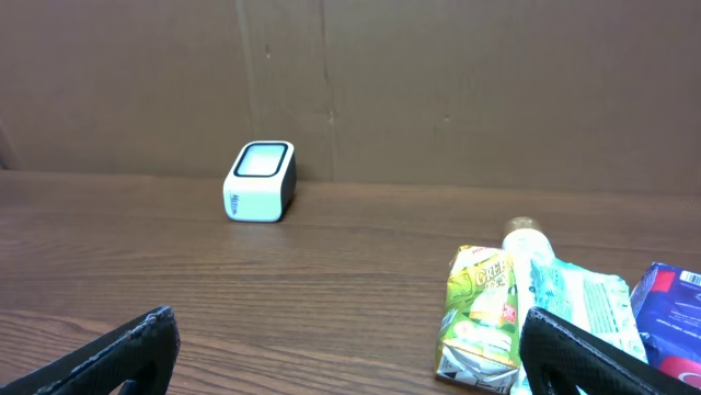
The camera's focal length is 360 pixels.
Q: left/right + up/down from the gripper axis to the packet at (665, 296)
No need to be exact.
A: right 0.25 metres, down 0.12 metres
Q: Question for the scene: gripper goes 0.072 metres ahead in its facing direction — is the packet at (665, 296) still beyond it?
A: yes
